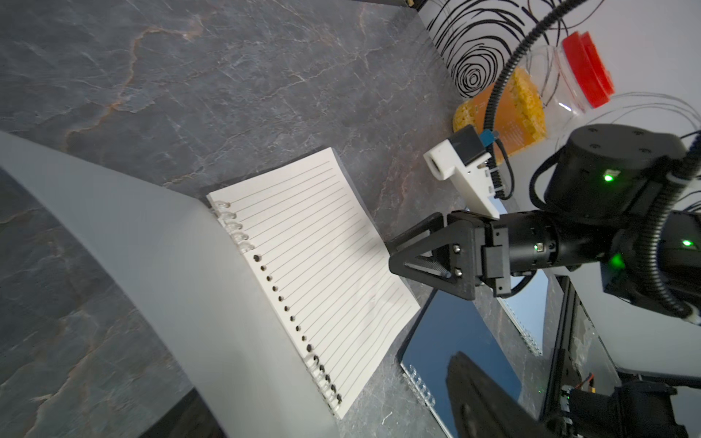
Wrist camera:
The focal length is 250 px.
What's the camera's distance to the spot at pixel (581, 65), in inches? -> 13.2
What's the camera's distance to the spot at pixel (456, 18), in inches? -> 21.7
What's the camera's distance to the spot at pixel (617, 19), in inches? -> 16.2
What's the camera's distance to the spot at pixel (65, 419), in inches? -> 5.2
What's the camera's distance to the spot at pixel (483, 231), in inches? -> 8.3
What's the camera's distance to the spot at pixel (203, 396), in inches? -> 2.9
